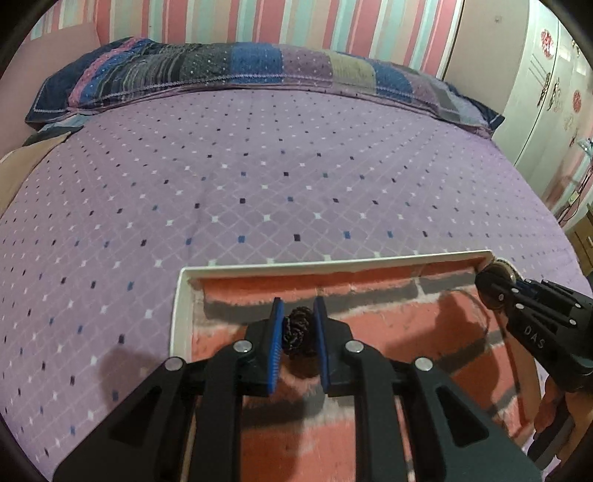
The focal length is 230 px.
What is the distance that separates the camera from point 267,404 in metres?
0.126

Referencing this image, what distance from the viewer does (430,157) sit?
0.413 m

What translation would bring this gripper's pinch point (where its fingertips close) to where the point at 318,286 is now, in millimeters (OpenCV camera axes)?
(19, 1, 56)

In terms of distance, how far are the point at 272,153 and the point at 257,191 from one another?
9.2 centimetres

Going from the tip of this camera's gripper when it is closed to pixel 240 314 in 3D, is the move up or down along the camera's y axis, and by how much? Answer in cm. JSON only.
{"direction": "down", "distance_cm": 2.0}

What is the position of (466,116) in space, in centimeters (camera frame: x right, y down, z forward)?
(81.8, -61.0, 73.8)

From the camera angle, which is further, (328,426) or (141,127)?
(141,127)

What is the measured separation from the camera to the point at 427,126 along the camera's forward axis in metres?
0.591

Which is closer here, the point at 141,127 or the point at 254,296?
the point at 254,296

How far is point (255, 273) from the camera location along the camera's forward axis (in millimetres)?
162

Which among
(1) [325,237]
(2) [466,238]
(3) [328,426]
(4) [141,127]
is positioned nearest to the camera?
(3) [328,426]

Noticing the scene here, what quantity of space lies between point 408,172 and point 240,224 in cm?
29.4

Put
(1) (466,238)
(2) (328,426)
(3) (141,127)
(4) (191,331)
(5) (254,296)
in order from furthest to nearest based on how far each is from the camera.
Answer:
(3) (141,127), (1) (466,238), (5) (254,296), (4) (191,331), (2) (328,426)

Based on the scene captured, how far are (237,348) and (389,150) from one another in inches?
16.87

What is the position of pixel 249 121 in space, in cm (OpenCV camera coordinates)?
(-9.0, -23.6, 39.3)

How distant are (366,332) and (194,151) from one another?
33.3 cm

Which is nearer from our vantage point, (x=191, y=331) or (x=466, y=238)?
(x=191, y=331)

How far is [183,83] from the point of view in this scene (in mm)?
511

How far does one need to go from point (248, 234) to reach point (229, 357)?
159 mm

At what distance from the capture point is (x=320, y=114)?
1.519 feet

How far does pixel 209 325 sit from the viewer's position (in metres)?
0.156

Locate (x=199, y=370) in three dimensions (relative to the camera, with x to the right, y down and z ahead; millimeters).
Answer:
(-33, 43, 64)

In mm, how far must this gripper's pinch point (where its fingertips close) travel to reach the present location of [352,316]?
69

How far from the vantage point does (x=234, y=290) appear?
170 millimetres

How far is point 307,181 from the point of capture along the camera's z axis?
0.279 m

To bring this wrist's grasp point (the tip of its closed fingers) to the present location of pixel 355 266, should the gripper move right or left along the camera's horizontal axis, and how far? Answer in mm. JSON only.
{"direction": "right", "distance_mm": 47}

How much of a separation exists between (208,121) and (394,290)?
17.26 inches
